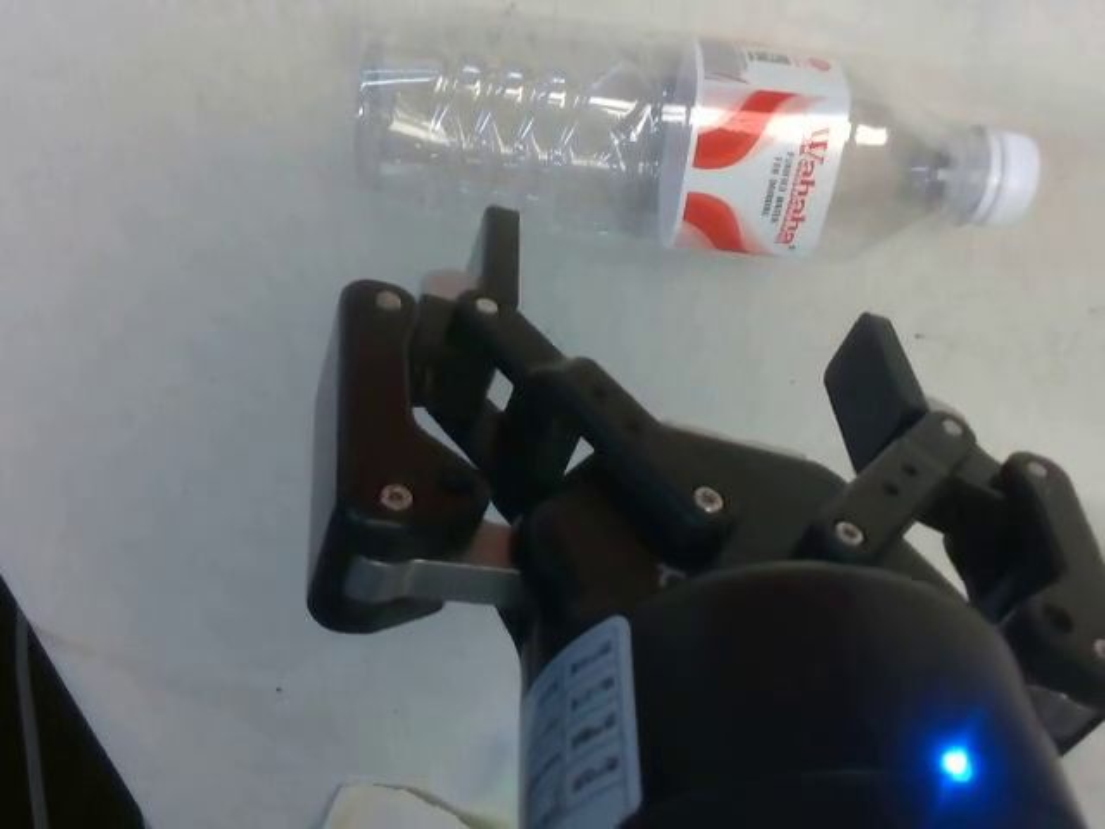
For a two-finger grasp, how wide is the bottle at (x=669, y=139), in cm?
6.6 centimeters
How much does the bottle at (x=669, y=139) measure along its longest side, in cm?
22.3 centimeters
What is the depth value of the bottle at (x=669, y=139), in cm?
33.7 centimeters
